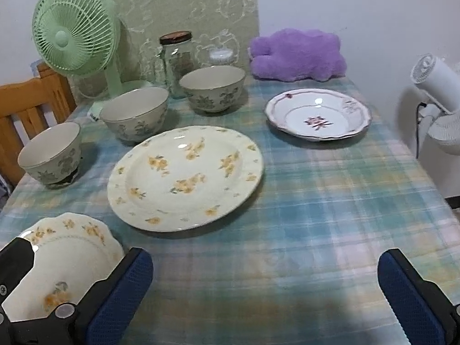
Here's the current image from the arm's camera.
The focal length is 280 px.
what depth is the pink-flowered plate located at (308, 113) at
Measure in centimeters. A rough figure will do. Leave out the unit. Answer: 50
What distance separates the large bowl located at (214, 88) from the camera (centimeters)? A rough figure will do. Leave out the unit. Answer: 46
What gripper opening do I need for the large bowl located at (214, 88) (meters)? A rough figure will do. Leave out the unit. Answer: 0.10
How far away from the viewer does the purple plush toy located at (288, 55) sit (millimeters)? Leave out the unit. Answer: 606
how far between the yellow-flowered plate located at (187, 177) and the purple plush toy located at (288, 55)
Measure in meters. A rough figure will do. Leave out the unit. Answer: 0.39
